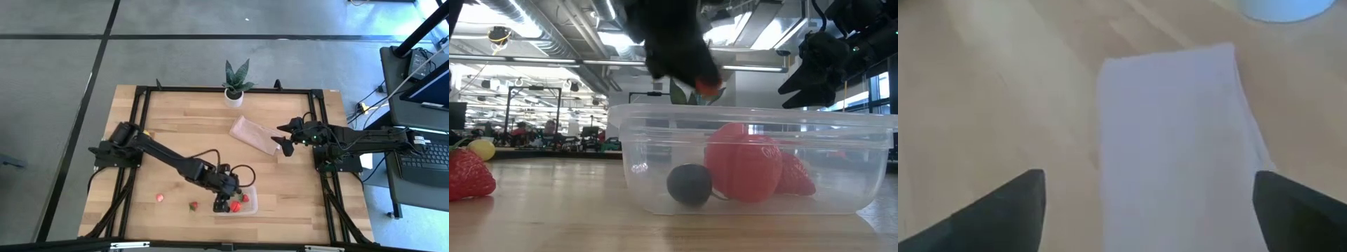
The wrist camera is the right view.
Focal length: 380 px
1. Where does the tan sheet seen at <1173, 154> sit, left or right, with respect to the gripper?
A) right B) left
A
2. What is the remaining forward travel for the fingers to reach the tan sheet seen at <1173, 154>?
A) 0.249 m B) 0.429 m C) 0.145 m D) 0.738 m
C
